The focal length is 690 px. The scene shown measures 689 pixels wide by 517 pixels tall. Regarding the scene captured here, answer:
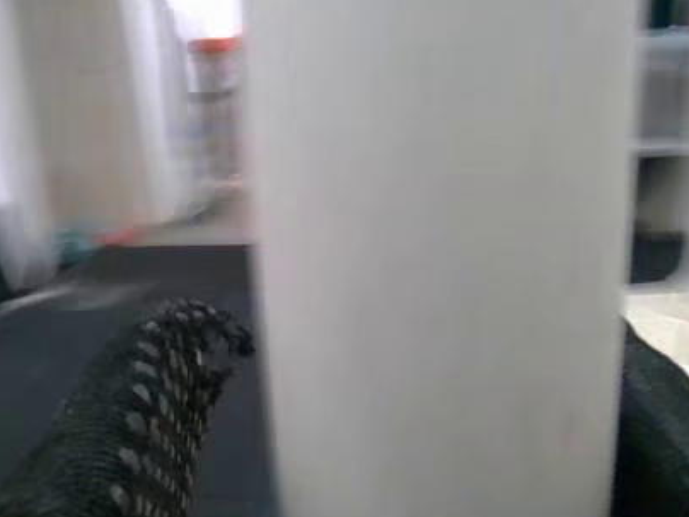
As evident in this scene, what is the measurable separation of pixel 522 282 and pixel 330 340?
0.02m

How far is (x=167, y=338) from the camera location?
8.1 cm

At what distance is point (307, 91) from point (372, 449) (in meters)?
0.03

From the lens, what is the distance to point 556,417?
0.189ft

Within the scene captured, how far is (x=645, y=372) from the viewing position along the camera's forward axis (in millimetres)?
68

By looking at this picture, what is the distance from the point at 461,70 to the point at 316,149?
0.01 meters

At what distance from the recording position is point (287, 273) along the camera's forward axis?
61 mm

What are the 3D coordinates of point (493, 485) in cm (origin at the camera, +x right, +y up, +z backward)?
(1.3, -1.9, -5.8)

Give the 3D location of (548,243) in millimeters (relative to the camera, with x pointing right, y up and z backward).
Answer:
(16, 1, -56)

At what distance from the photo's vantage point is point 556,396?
57mm

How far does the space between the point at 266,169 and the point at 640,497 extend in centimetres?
4.4

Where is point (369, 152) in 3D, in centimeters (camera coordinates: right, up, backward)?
(0.2, 0.8, -5.5)

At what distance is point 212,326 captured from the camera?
0.303 ft

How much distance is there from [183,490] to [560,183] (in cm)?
4.8

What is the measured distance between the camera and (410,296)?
0.186 ft

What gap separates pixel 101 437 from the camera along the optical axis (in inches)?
2.49

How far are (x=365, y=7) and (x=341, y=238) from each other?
0.02m

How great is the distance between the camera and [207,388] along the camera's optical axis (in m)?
0.09
